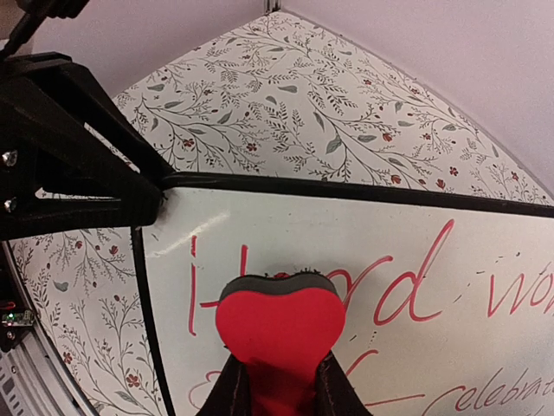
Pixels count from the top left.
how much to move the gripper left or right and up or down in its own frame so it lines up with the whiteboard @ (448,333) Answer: right by 90 millimeters, then down by 30 millimeters
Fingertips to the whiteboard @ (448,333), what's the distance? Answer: 99 millimeters
